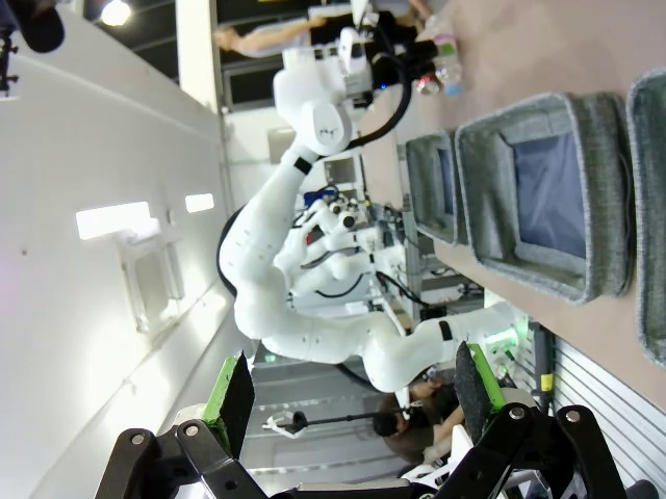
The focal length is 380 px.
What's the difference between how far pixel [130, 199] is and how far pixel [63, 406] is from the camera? My estimate is 120 cm.
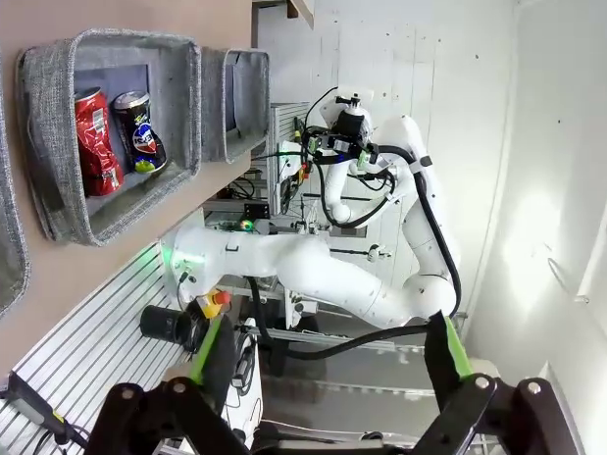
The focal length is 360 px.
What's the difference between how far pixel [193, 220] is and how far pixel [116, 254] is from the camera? My estimate is 49 cm.
